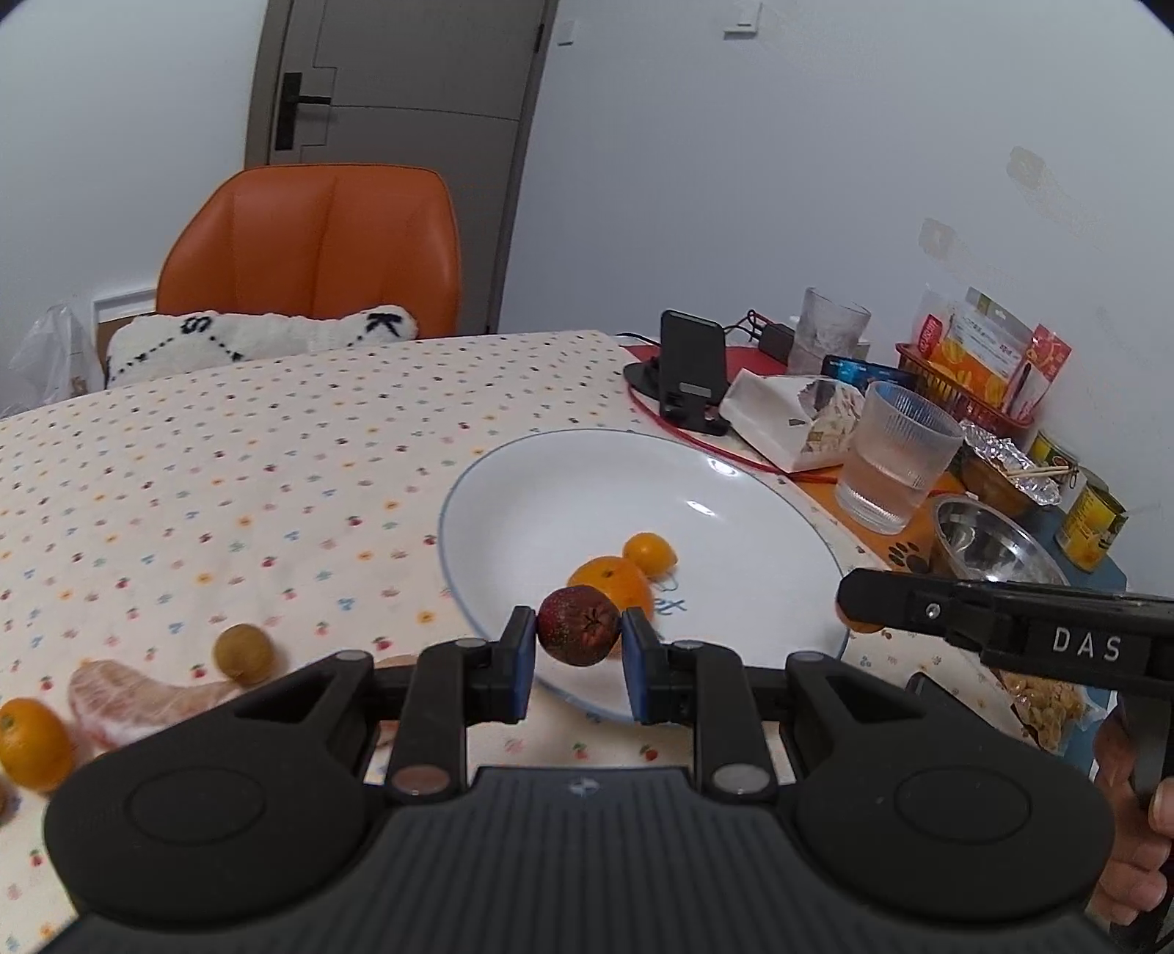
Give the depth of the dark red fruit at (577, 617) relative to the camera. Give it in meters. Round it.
0.15 meters
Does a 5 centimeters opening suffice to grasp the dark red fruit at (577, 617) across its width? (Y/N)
Y
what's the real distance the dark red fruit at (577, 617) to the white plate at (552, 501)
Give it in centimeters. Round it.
16 centimeters
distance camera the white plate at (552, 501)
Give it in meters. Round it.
0.31 meters
